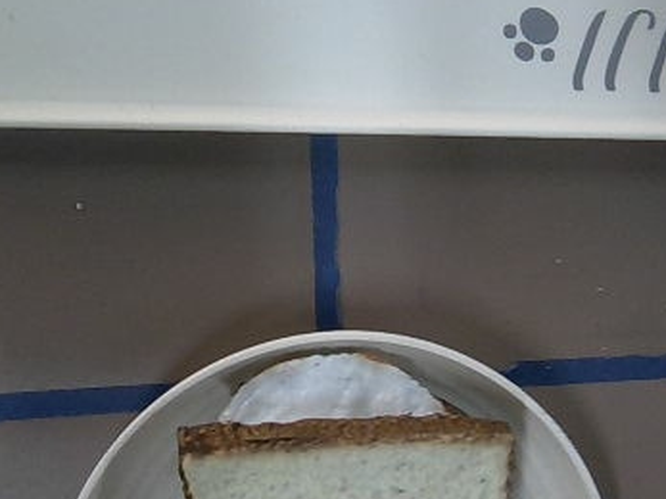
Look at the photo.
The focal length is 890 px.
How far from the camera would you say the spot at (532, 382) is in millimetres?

Estimated at 336 millimetres.

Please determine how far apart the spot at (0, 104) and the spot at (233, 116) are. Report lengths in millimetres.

Looks like 79 millimetres.

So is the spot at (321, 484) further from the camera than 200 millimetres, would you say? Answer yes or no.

yes

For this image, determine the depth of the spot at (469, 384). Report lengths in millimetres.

It's roughly 318 millimetres from the lens.

